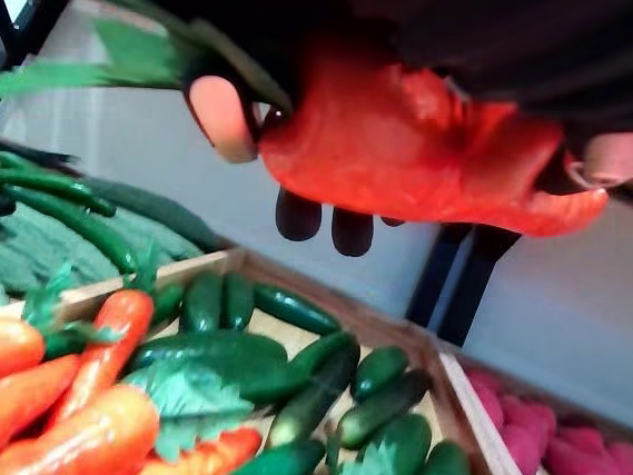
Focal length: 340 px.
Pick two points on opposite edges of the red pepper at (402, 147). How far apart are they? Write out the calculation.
Actual size ≈ 9.9 cm
Endpoints: (297, 109), (595, 218)
Size in pixels = √((595 - 297)² + (218 - 109)²) = 317 px
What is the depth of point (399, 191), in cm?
10.0
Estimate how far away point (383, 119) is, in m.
0.091
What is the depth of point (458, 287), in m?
0.608
